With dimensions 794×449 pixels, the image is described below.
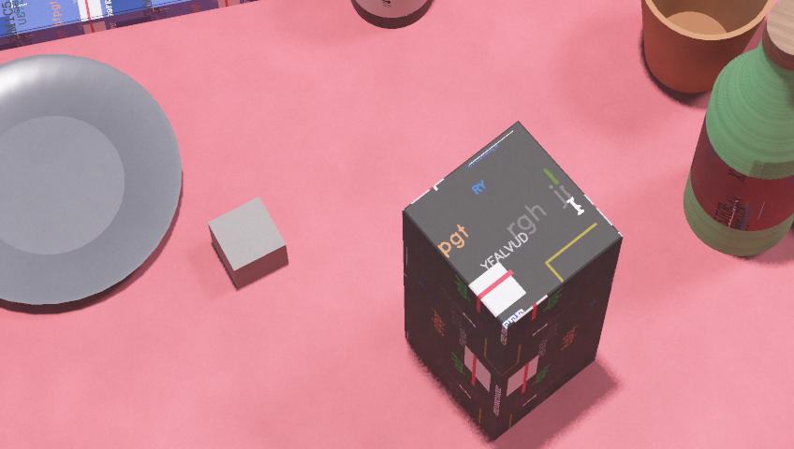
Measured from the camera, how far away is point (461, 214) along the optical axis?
1146 mm

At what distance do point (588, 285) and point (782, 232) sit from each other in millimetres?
194

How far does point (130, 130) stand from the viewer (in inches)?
53.54

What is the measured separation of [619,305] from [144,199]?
25.7 cm

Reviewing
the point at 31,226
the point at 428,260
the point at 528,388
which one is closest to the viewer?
the point at 428,260

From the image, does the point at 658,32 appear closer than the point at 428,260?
No

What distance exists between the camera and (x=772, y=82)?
1.17 m

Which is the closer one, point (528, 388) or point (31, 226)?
point (528, 388)

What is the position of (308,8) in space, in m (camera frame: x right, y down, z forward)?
(-0.049, -0.119, 1.394)

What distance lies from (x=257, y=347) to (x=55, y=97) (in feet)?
0.58

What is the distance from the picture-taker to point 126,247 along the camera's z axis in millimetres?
1335

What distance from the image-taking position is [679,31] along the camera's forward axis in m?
1.28

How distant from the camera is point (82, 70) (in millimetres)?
1368

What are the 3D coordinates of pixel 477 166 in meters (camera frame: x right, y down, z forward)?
(0.036, -0.027, 1.154)

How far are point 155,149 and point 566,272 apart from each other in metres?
0.30

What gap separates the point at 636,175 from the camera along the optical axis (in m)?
1.36

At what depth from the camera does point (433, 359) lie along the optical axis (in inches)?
51.48
